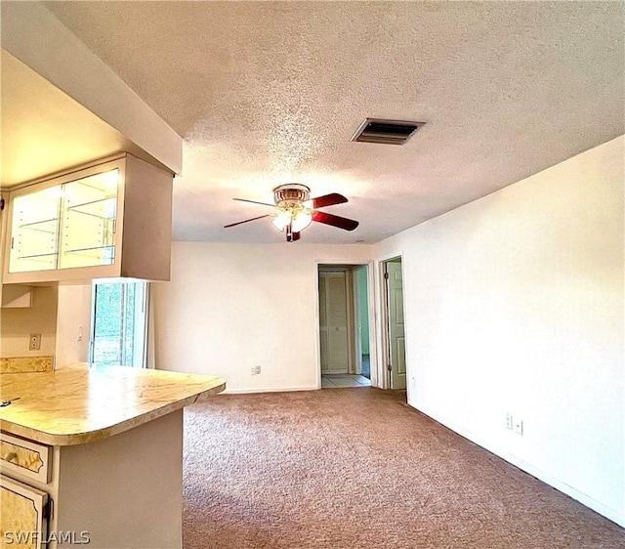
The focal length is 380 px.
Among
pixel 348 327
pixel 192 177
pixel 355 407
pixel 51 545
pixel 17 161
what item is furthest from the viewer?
pixel 348 327

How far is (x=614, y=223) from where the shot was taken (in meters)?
2.21

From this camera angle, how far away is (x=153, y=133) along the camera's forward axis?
183cm

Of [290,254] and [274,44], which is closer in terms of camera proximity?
[274,44]

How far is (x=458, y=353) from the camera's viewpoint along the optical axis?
3730 millimetres

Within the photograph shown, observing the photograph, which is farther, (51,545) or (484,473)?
(484,473)

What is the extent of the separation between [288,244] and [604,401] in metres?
4.29

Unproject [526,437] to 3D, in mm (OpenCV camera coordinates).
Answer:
(1610, 1221, 2838)

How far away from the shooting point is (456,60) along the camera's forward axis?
4.86 feet

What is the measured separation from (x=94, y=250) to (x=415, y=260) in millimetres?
3643

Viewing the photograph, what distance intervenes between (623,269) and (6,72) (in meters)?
2.98

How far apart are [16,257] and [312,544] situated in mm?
2291

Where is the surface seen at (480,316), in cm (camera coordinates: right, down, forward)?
(151, 38, 338)

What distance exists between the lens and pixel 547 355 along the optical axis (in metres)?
2.67

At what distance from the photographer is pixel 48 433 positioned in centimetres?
116

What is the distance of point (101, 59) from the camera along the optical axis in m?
1.43

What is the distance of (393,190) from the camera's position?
320cm

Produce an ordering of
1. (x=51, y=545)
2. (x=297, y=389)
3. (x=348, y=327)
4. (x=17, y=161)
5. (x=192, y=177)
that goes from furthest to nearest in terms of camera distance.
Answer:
1. (x=348, y=327)
2. (x=297, y=389)
3. (x=192, y=177)
4. (x=17, y=161)
5. (x=51, y=545)

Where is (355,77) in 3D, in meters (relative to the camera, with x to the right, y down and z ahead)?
(0.18, -0.82, 1.58)

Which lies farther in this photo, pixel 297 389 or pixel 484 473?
pixel 297 389

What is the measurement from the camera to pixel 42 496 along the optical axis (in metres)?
1.24

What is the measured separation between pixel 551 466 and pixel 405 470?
3.26 ft

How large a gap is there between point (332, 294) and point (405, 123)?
5695 mm
